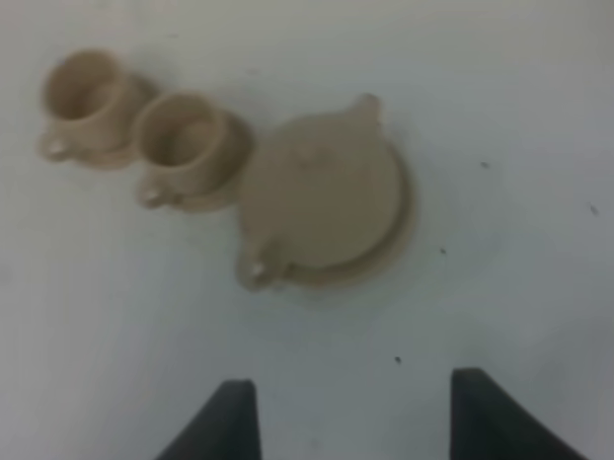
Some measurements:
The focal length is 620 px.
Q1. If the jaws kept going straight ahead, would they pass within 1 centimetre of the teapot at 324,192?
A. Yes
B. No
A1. B

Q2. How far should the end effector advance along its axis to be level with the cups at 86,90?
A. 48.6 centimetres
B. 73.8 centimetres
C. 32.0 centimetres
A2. C

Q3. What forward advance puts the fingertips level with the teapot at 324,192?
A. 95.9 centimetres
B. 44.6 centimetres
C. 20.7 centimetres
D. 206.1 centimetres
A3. C

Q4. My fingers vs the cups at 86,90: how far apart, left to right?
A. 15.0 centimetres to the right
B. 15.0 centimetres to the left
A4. B

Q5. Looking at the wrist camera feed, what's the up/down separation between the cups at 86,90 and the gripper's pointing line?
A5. 0.9 centimetres up

